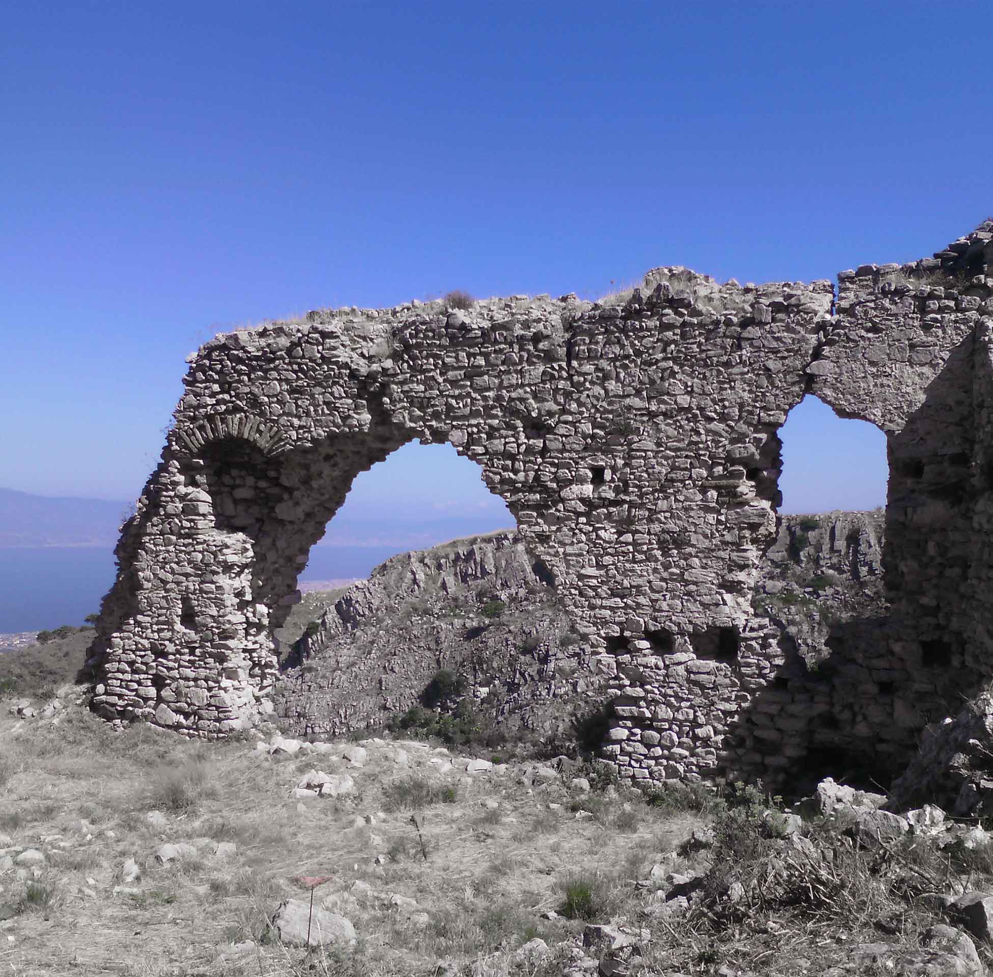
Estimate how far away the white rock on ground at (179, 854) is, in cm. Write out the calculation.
Edges: (156, 858), (195, 847)
Physical size: about 32.8 cm
Apparent size = sqrt((195 - 156)^2 + (858 - 847)^2) = 41 px
Focal length: about 790 px
Distance from the camera = focal length * physical size / apparent size = 790 * 32.8 / 41 = 632.0 cm
